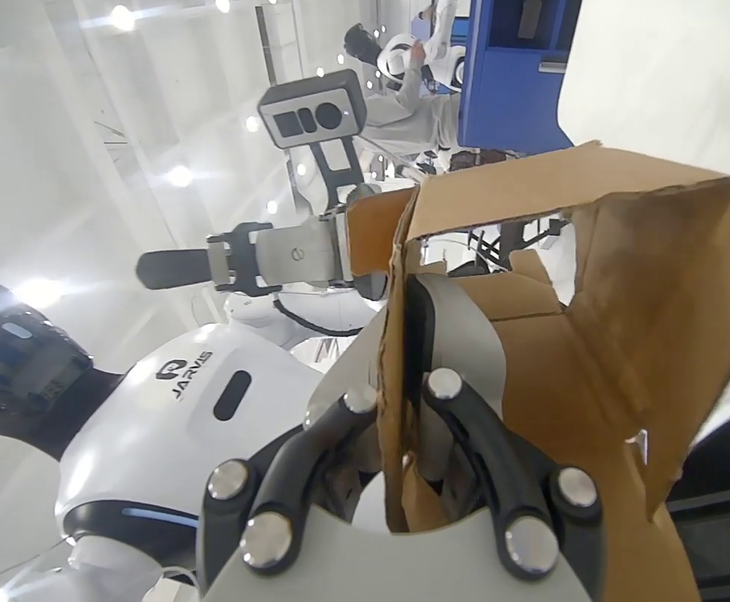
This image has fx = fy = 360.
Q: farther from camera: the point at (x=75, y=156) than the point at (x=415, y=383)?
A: yes
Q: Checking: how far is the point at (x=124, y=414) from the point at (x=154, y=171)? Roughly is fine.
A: 15 feet
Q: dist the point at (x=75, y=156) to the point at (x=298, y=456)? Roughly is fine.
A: 15 feet
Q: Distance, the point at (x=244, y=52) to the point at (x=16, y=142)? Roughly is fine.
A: 11 feet
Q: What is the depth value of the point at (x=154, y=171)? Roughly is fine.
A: 14 feet
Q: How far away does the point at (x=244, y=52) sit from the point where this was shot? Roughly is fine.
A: 17 feet
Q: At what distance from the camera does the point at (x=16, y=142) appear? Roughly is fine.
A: 10 feet
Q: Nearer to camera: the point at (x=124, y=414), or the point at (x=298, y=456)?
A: the point at (x=298, y=456)
